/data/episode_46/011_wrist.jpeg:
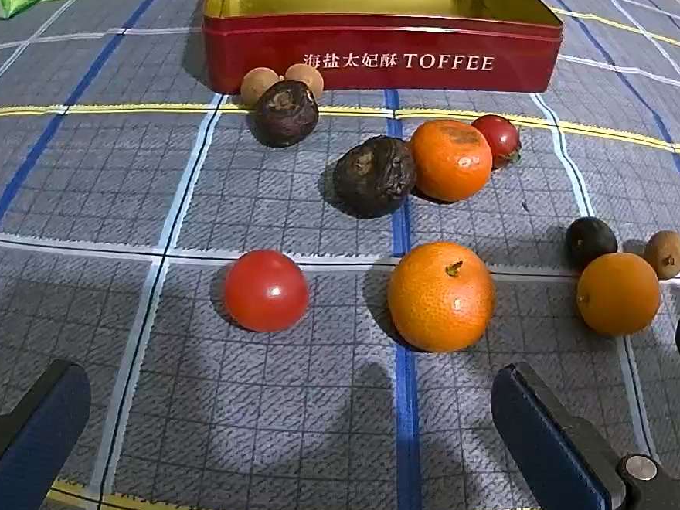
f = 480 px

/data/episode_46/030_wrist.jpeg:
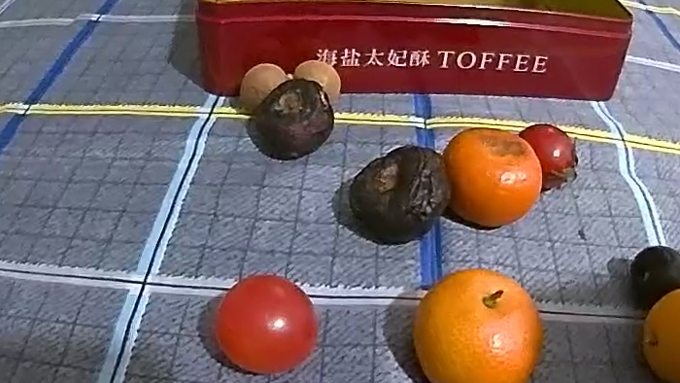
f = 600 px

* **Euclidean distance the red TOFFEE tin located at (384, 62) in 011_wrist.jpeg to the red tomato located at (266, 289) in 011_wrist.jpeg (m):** 0.174
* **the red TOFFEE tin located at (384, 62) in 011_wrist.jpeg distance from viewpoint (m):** 0.272
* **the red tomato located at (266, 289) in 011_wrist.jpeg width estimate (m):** 0.031
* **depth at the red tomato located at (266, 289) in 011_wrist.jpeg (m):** 0.165
